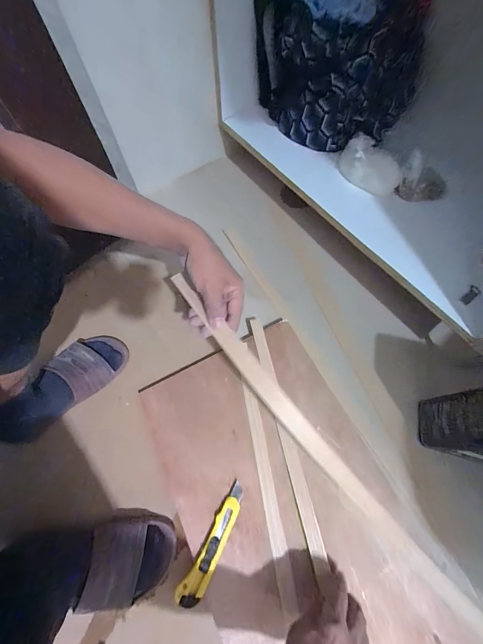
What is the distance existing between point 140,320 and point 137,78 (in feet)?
2.01

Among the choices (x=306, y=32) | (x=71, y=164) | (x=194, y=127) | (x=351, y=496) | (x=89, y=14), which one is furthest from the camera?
(x=194, y=127)

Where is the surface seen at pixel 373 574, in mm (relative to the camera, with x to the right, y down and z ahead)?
(198, 378, 402)

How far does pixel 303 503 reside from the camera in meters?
0.44

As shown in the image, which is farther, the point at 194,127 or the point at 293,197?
the point at 194,127

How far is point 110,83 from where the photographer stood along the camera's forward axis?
69.8 centimetres

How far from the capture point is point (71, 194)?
0.30 metres

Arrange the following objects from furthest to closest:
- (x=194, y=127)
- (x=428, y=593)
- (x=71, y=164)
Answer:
(x=194, y=127), (x=428, y=593), (x=71, y=164)

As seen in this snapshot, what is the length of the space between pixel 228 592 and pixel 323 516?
180 millimetres

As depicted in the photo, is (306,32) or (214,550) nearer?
(214,550)

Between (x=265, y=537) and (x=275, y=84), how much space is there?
1.04 meters

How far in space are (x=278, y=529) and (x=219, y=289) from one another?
391 mm

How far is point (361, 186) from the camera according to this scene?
1.910 ft

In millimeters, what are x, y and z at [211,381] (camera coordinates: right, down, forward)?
(-58, 116, 523)

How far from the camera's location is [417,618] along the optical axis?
0.38 m

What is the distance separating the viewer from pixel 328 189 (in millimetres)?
667

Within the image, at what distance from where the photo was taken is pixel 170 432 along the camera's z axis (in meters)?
0.49

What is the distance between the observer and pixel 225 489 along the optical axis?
448 mm

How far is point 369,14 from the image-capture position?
43.7cm

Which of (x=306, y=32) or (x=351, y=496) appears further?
(x=306, y=32)

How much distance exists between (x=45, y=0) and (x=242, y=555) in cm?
80.3

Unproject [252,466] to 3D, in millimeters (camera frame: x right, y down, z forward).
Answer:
(19, 247, 460)

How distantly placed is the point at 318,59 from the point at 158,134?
497 mm
